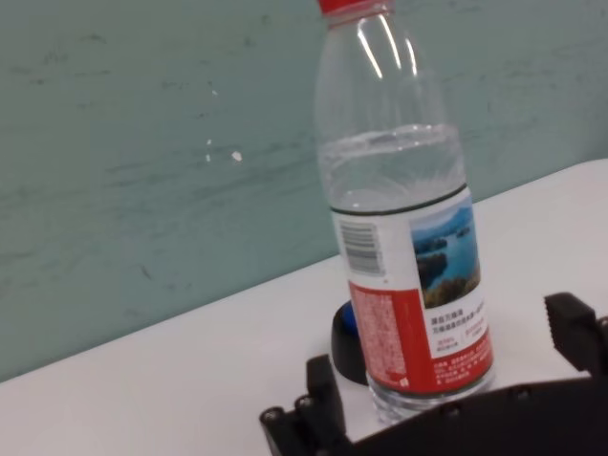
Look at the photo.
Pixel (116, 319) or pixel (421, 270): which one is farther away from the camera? Pixel (116, 319) is deeper.
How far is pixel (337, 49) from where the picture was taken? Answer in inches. Pixel (337, 49) sits about 9.6 inches away.
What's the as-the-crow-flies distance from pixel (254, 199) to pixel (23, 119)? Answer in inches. 7.9 inches
